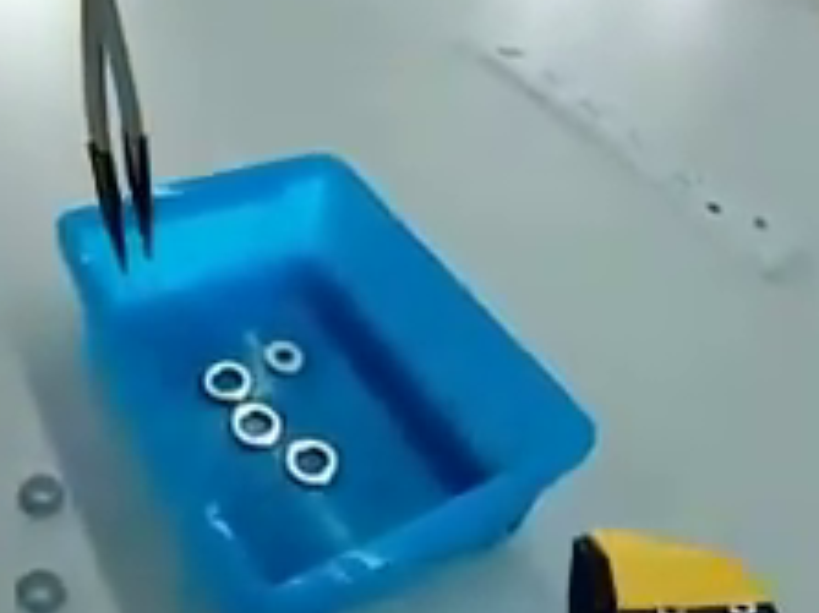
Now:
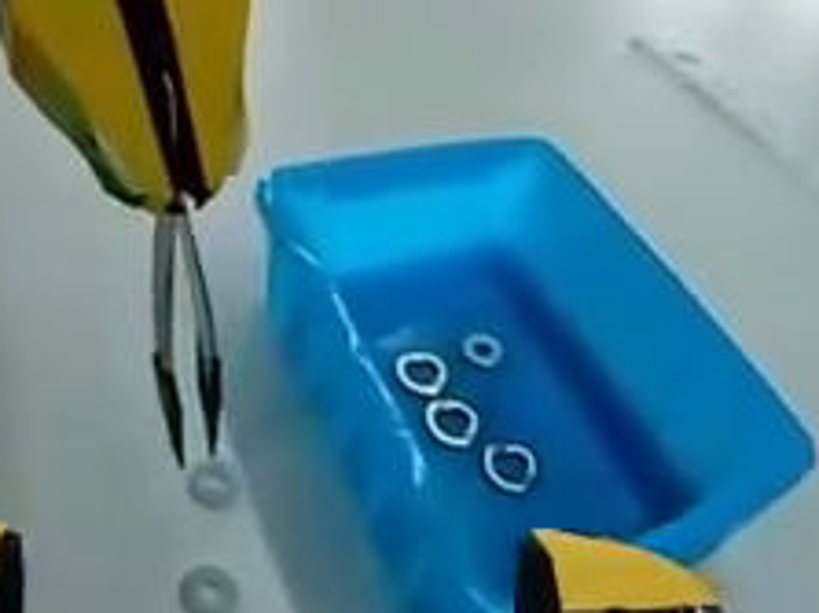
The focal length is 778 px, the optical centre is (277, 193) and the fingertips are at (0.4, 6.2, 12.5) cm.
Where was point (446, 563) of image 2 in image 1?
[251, 551]
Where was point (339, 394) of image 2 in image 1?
[148, 407]
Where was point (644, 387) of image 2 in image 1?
[441, 379]
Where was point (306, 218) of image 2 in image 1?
[106, 251]
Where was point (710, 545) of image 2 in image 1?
[514, 520]
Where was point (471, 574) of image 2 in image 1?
[276, 560]
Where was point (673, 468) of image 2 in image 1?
[472, 452]
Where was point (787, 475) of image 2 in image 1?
[573, 453]
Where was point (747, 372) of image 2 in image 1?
[525, 360]
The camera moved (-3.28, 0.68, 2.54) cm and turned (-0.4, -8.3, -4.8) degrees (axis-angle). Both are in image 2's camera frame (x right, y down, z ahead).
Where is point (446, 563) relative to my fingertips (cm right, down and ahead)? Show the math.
Same point in image 1: (251, 551)
Lens distortion: too large to triangulate
Depth by eye ~ 15.9 cm
Right of the camera ~ 3.8 cm
Down from the camera ~ 8.4 cm
From the fingertips = (right, down, depth) - fingertips = (3.8, 8.4, 15.9) - (0.4, 6.2, 12.5) = (3.4, 2.2, 3.4) cm
Between the fingers? no
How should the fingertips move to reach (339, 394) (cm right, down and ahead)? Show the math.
Same point in image 1: (148, 407)
Lens distortion: too large to triangulate
Depth by eye ~ 21.7 cm
Right of the camera ~ 1.8 cm
Down from the camera ~ 5.8 cm
From the fingertips = (right, down, depth) - fingertips = (1.8, 5.8, 21.7) - (0.4, 6.2, 12.5) = (1.4, -0.4, 9.2) cm
Between the fingers? no
